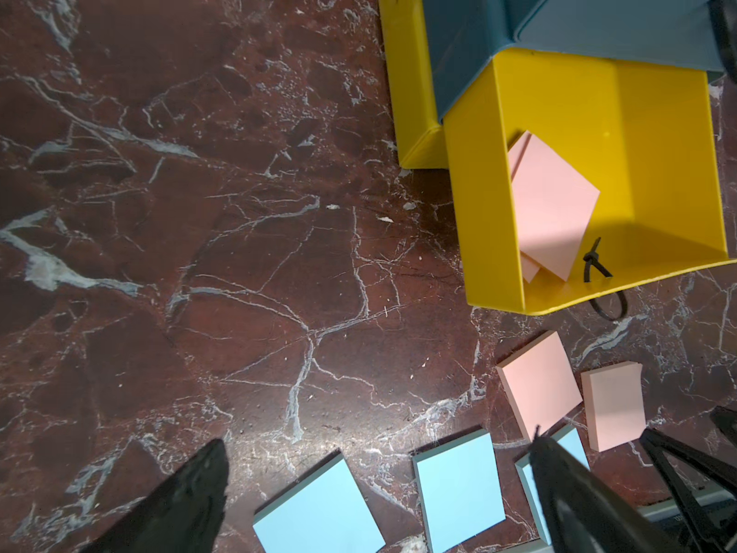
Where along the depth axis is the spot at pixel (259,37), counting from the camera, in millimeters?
approximately 269 millimeters
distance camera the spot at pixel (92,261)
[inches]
approximately 8.9 inches
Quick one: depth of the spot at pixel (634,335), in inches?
approximately 14.4 inches
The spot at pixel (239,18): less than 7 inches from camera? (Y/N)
N
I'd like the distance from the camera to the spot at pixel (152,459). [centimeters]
approximately 22.7 centimeters
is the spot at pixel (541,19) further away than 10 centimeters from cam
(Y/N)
Y
